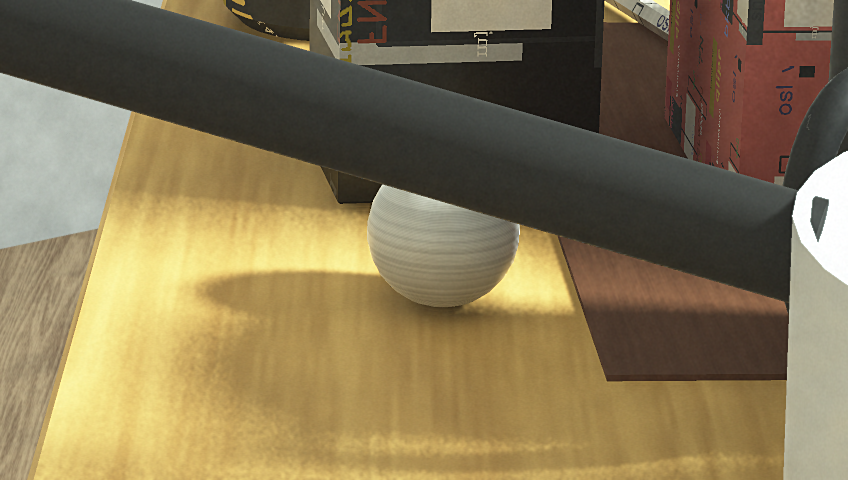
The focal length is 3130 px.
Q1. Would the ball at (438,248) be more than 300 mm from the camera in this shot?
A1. Yes

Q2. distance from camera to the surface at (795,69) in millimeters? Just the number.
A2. 854

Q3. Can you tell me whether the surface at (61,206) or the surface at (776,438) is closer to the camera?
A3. surface at (776,438)

